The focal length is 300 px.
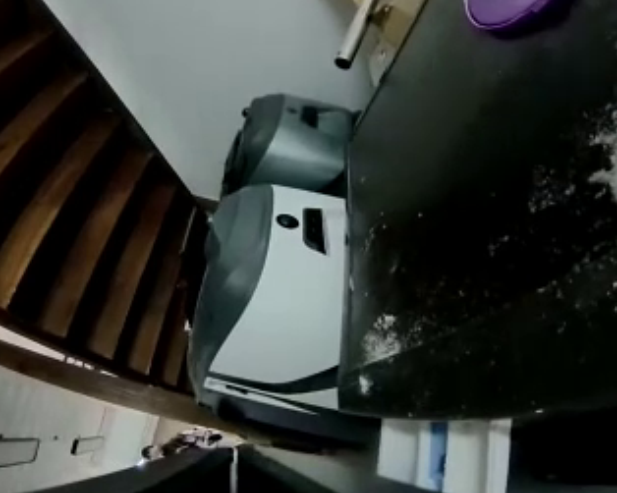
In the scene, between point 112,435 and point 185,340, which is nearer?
point 185,340

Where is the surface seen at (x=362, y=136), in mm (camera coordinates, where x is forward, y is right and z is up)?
(559, 102, 202)

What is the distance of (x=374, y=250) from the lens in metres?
0.394

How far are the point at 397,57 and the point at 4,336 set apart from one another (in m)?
1.913

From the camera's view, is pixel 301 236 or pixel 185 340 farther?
pixel 185 340

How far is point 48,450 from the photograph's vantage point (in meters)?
1.968

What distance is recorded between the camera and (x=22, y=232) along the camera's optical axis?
2.716ft

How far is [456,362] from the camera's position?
0.676 feet

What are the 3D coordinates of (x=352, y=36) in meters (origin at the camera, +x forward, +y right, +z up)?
(0.601, 0.109, 0.445)

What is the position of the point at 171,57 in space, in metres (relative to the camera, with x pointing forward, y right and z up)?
(1.226, -0.584, 0.915)

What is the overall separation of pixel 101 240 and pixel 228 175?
0.674 meters

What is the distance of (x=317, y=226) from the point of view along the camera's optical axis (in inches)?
27.08

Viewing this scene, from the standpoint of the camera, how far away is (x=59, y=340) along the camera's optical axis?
862 millimetres

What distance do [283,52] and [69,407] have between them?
13.364ft

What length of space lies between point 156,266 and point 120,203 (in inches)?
17.24

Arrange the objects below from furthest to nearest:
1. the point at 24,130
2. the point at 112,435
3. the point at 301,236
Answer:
the point at 112,435, the point at 24,130, the point at 301,236

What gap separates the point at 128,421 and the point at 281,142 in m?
4.811

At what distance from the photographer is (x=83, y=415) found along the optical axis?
2.849 metres

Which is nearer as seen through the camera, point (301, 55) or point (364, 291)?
point (364, 291)

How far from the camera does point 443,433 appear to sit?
0.251m

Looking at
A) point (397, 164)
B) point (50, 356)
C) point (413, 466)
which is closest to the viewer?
point (413, 466)

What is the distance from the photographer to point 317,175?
3.647 feet

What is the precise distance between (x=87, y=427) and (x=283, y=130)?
15.329 feet
